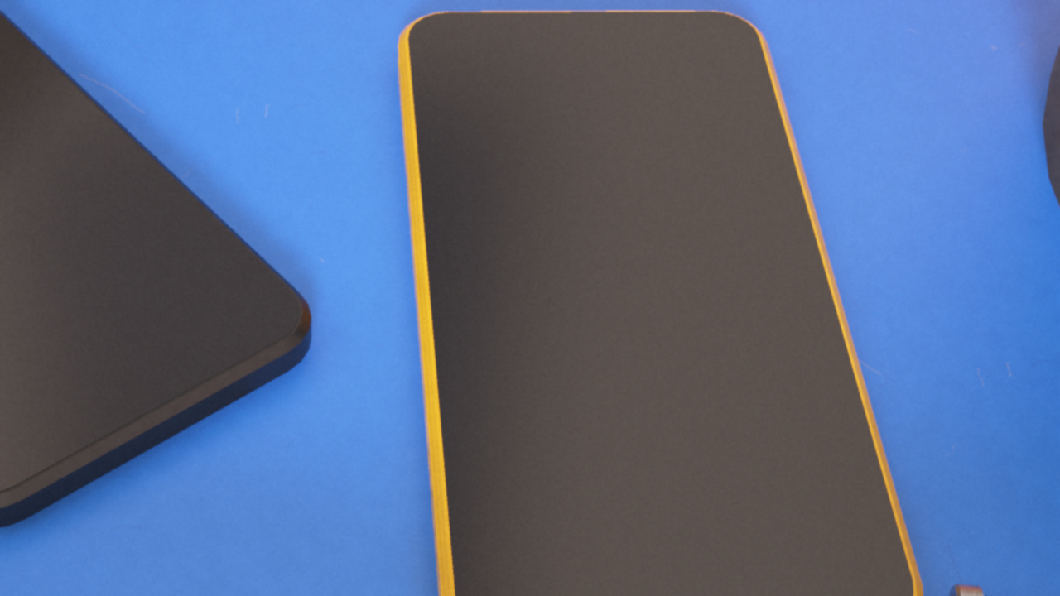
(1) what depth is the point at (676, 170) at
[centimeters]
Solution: 37.7cm
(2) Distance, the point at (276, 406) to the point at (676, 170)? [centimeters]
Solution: 9.2cm
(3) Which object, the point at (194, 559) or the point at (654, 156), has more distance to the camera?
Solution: The point at (654, 156)
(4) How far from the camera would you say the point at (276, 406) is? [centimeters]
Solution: 33.9cm
